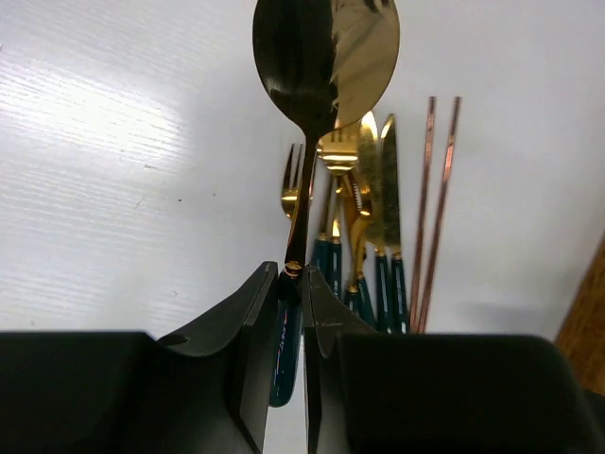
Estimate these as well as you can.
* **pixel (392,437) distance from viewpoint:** 0.03 m.
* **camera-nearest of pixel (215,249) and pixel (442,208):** Pixel (215,249).
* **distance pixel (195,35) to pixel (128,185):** 0.11 m.
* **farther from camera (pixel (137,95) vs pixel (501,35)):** Pixel (501,35).
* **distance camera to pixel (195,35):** 0.24 m.
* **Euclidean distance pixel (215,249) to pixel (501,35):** 0.28 m.
